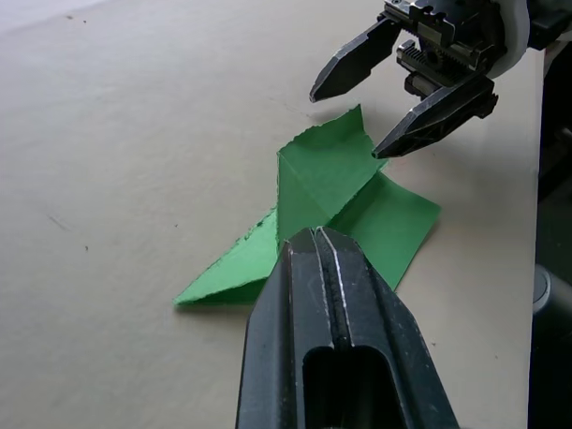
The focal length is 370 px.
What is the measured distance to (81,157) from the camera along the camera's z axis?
16.7cm

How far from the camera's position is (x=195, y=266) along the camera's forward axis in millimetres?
153

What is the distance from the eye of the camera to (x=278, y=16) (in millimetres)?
289

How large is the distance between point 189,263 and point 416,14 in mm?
185

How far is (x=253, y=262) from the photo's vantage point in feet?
0.52

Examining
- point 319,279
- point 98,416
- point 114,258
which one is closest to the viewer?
point 319,279

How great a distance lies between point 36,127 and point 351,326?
0.17 meters

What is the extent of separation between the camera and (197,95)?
21.1 cm

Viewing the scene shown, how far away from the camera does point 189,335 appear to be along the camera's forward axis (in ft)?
0.44

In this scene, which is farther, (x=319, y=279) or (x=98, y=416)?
(x=98, y=416)

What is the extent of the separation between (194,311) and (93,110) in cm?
11.5

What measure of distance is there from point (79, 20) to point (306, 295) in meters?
0.24

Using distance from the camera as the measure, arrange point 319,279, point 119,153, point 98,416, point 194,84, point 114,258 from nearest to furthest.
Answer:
point 319,279 → point 98,416 → point 114,258 → point 119,153 → point 194,84

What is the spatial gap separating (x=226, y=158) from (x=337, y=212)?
0.06 m

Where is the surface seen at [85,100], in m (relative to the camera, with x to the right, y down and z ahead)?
(-0.100, -0.057, 0.182)

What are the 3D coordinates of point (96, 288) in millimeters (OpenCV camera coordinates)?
(-69, 27, 133)

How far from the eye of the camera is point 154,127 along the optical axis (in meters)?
0.19

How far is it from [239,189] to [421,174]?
120 millimetres

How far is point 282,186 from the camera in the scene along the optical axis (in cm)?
18.7

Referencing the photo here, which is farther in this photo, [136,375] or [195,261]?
[195,261]

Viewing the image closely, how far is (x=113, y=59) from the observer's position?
205mm

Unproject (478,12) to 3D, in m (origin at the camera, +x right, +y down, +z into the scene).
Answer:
(0.104, -0.108, 0.196)
